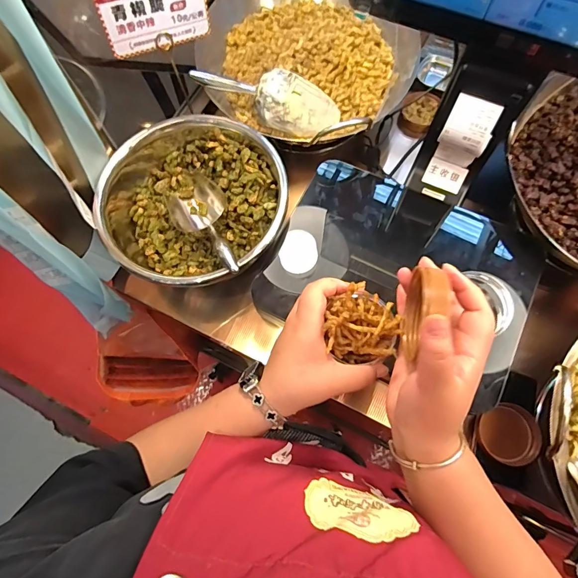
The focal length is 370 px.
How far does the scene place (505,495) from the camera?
104.5 centimetres

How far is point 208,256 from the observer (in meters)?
0.608

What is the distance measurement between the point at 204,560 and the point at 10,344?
1.682 metres

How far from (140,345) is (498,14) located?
2.641 feet

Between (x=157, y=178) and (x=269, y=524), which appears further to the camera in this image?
(x=157, y=178)

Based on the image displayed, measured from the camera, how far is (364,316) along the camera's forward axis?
36.0 centimetres

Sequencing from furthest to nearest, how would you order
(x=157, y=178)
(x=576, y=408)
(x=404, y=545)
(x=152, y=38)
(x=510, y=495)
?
1. (x=510, y=495)
2. (x=157, y=178)
3. (x=152, y=38)
4. (x=576, y=408)
5. (x=404, y=545)

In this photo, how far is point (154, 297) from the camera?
71.3 cm

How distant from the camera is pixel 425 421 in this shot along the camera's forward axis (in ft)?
0.937

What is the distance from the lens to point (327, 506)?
0.935ft

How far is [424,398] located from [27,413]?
4.181ft

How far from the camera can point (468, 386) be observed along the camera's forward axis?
0.289m

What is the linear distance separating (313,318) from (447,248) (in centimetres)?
29.9

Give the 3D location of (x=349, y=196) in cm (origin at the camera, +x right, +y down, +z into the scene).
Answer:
(9.6, -14.5, 58.6)

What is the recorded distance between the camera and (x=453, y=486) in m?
0.292

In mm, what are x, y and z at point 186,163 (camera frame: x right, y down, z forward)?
(-178, -217, 644)

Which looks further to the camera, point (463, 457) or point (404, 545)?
point (463, 457)

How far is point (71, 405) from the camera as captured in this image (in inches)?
50.91

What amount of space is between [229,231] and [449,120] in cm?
35.0

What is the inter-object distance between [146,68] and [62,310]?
115.7 centimetres

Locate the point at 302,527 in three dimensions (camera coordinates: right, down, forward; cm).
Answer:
(0.9, 16.6, 26.0)

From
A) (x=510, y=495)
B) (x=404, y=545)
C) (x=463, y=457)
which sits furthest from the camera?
(x=510, y=495)

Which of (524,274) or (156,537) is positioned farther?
(524,274)
